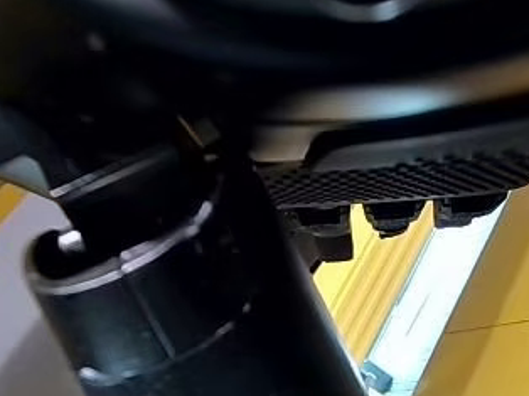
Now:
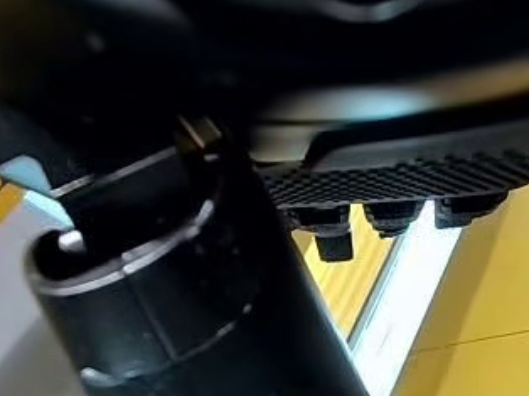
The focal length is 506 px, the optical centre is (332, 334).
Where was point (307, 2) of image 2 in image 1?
on the gripper
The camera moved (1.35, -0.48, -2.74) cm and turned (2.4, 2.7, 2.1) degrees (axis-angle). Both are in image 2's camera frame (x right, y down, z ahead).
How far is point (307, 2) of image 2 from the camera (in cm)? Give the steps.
Match in image 1: it moves with the camera, so can't triangulate
Depth by eye ≈ 5.1 cm
